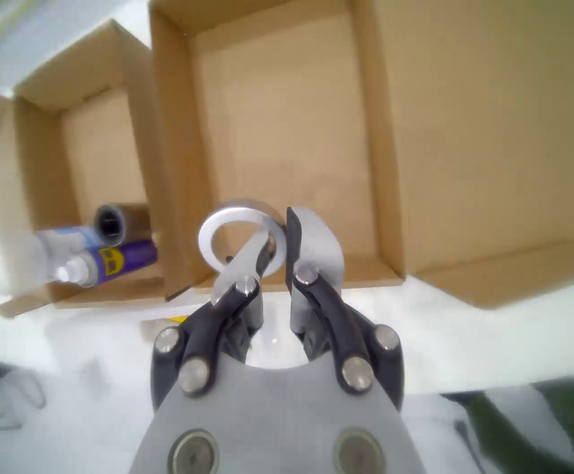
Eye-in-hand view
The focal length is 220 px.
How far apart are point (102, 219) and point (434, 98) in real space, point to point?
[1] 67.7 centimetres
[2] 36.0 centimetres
[2]

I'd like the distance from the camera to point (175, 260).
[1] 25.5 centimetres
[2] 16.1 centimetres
[1]

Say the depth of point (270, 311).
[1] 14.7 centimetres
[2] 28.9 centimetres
[2]

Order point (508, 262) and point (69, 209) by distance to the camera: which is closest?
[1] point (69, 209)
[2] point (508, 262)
[2]

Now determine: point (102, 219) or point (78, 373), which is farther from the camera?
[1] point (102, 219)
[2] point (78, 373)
[2]

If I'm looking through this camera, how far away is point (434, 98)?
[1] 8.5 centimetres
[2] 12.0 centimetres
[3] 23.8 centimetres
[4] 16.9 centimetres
[4]

